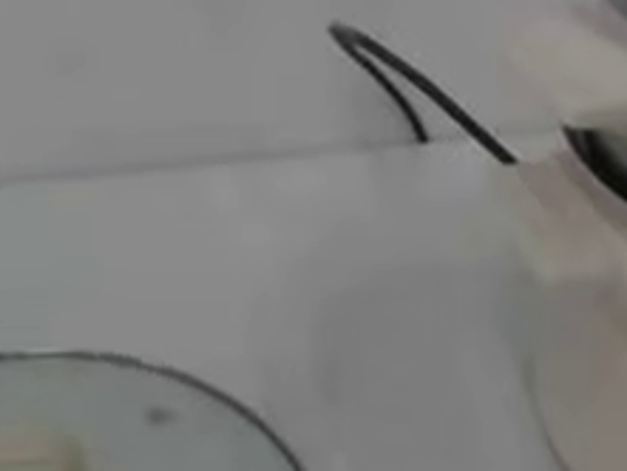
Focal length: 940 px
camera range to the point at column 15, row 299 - 54.0 centimetres
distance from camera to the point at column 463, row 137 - 73.8 centimetres
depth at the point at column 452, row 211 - 64.5 centimetres
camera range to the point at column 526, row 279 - 57.7 centimetres
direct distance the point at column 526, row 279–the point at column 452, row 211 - 8.6 centimetres
